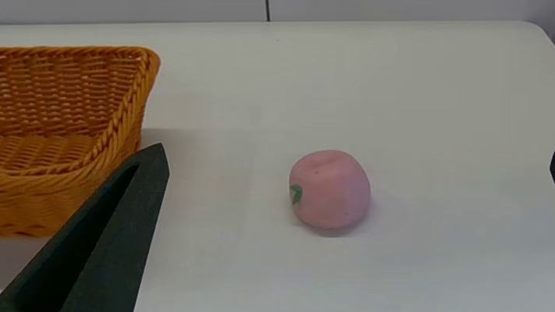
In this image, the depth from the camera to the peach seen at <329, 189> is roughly 37.2 cm.
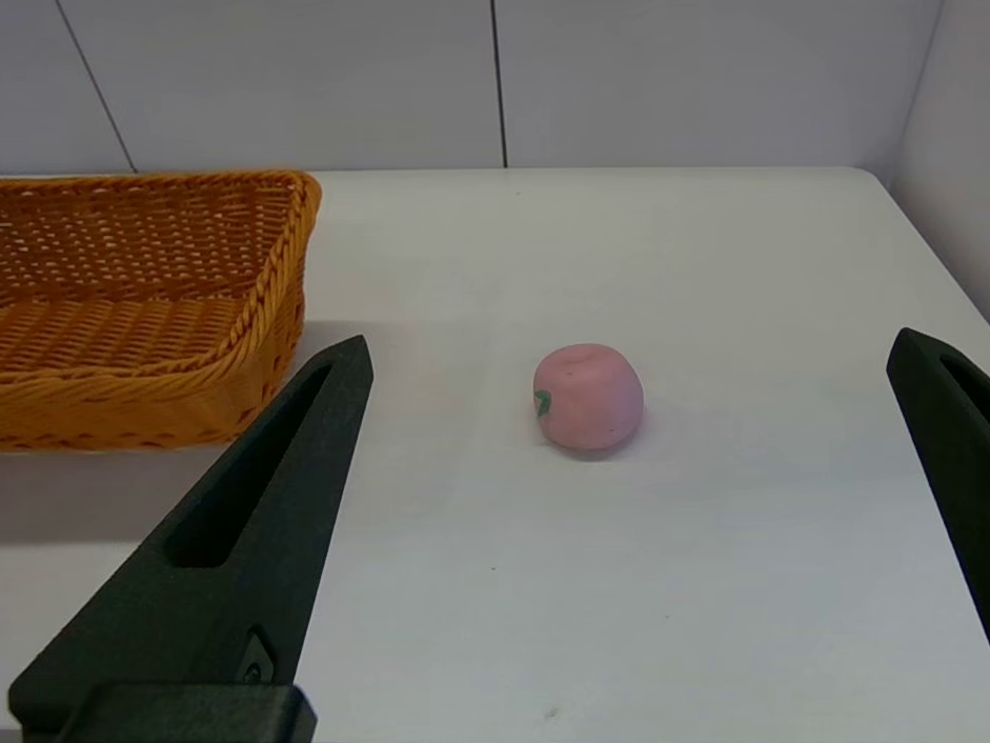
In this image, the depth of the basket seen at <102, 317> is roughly 48.5 cm.
